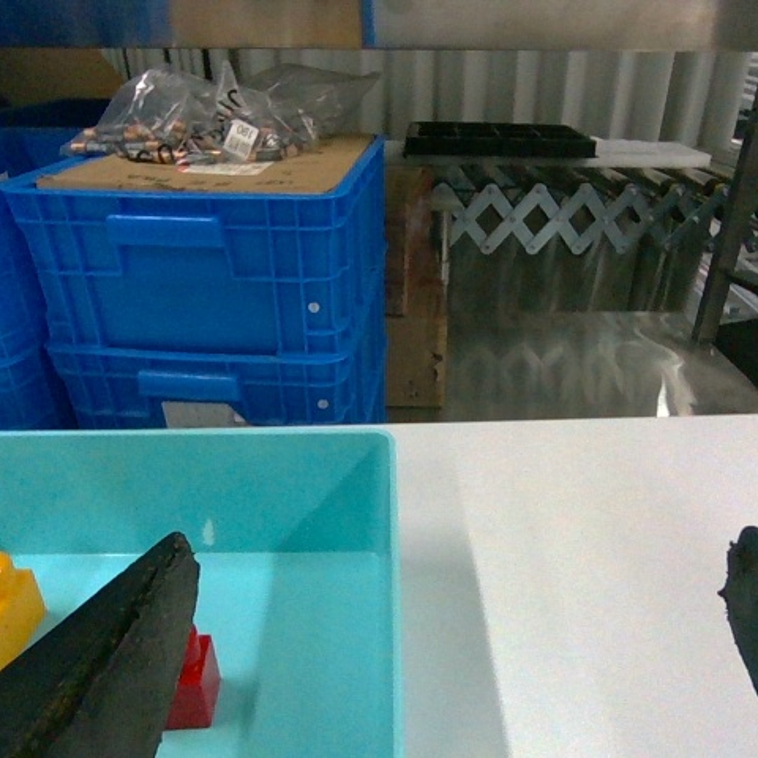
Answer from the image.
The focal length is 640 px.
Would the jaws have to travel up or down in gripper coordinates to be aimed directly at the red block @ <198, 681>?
down
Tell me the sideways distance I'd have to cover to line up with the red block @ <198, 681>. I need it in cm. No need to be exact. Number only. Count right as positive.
-11
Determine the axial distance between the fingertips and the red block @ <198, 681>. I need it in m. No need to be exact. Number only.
0.13
